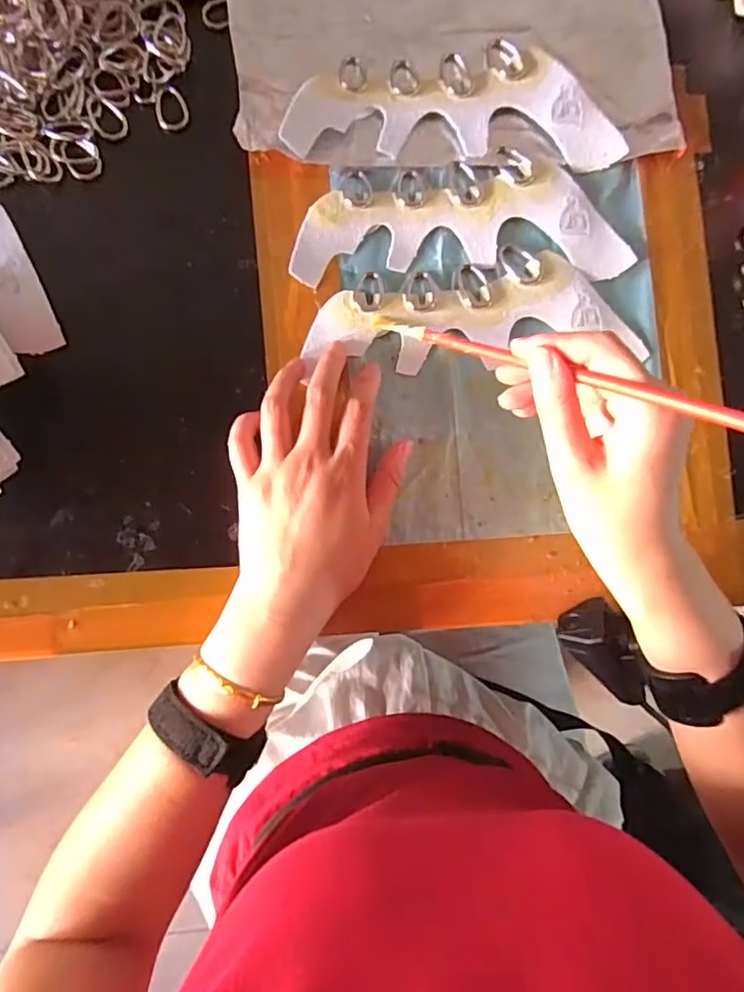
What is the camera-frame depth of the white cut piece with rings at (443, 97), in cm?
37.9
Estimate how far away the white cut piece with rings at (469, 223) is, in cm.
37.6
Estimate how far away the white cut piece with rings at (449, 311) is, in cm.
37.3
